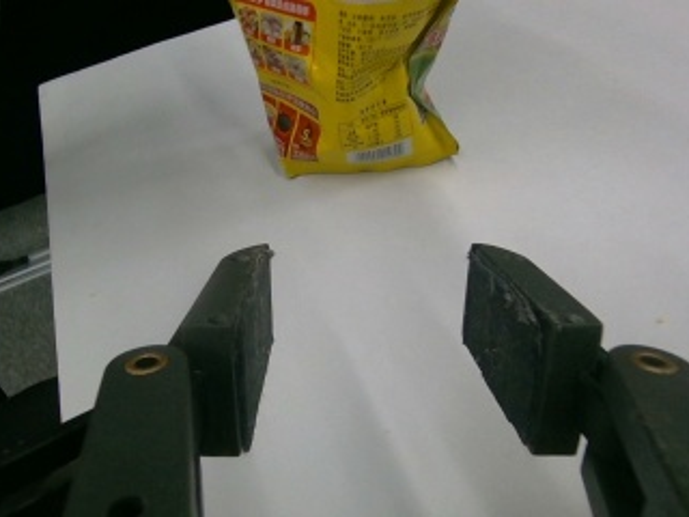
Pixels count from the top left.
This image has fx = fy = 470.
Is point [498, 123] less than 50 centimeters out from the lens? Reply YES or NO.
YES
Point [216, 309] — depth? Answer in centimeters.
It's 7.7 centimeters away.
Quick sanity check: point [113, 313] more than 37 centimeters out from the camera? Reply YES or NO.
NO
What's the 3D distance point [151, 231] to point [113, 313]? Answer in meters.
Roughly 0.053 meters.
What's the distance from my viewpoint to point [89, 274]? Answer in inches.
Maybe 9.5 inches.
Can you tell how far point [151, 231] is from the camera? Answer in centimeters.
I'd estimate 25.5 centimeters.
